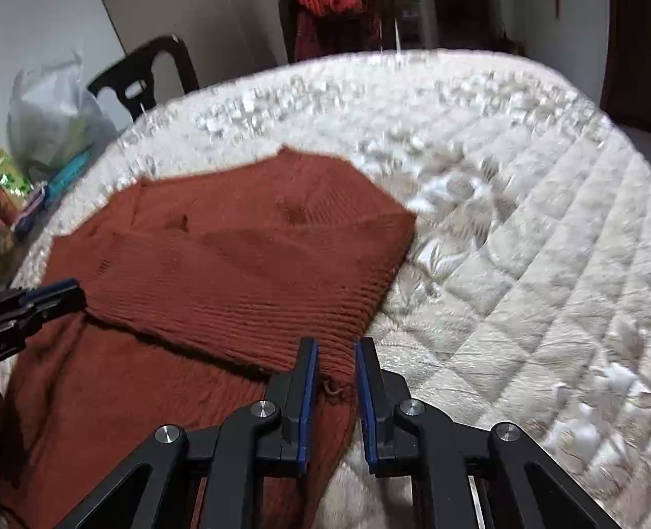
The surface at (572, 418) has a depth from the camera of 3.7 in.
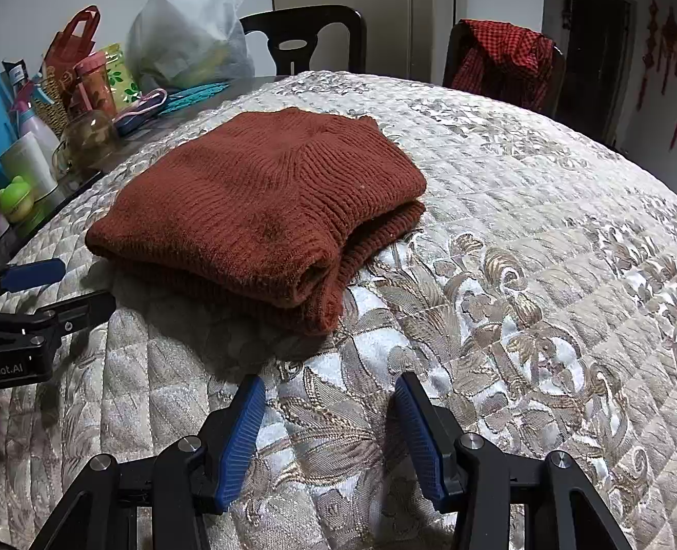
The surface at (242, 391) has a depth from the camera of 4.1 in.
